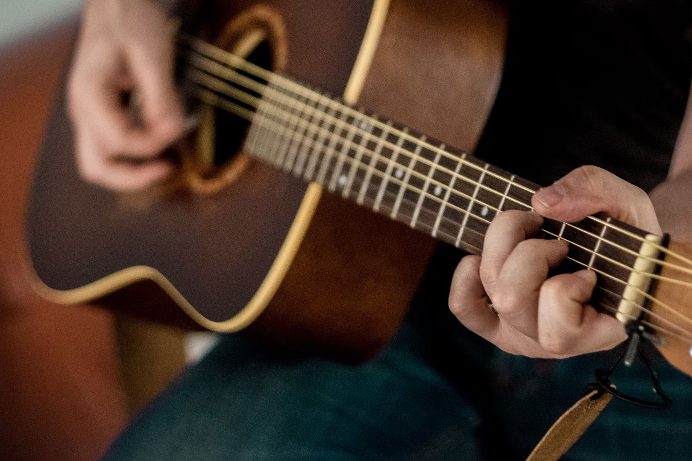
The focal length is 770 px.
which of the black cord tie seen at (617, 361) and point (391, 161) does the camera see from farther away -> point (391, 161)
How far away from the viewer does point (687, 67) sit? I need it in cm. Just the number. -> 76.6
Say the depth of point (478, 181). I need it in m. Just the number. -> 0.647
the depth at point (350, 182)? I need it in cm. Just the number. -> 79.1
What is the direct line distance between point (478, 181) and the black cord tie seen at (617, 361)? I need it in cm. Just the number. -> 19.4
